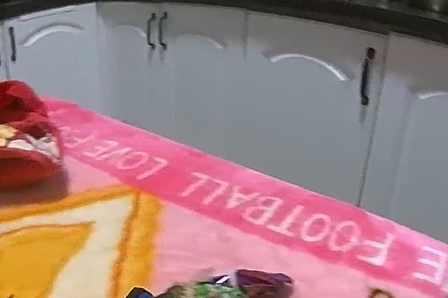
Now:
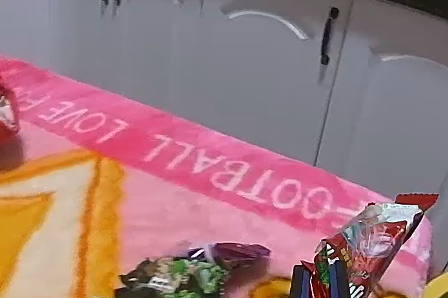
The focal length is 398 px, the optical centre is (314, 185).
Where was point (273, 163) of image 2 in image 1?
[304, 199]
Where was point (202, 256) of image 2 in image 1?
[227, 282]
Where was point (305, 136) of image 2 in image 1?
[348, 176]
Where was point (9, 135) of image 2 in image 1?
[55, 169]
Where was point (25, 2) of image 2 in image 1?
[74, 46]
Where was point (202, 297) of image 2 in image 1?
out of view
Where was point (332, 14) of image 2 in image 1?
[369, 54]
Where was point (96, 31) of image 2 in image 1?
[144, 75]
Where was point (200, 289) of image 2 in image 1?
out of view
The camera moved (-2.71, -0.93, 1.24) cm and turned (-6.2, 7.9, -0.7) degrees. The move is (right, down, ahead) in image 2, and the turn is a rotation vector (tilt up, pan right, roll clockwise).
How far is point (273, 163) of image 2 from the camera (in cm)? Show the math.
In image 1: (304, 199)
Lens distortion: small
Corrected for the turn = (304, 199) rotated by (6.2, -7.9, 0.7) degrees = (249, 155)
Parallax in x = 249 - 273 = -24 px
Pixels from centre = 249 - 314 = -65 px
Depth = (focal length * move right - pixels from centre * move ahead) / parallax = (398 * (-2.71) - (-65) * 1.24) / (-24) = (-1078.58 - (-80.6)) / (-24) = -997.98 / (-24) = 41.6 cm
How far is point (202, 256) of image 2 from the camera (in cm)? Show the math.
In image 1: (227, 282)
Lens distortion: small
Corrected for the turn = (227, 282) rotated by (6.2, -7.9, 0.7) degrees = (169, 239)
Parallax in x = 169 - 202 = -33 px
Pixels from centre = 169 - 314 = -145 px
Depth = (focal length * move right - pixels from centre * move ahead) / parallax = (398 * (-2.71) - (-145) * 1.24) / (-33) = (-1078.58 - (-179.8)) / (-33) = -898.78 / (-33) = 27.2 cm
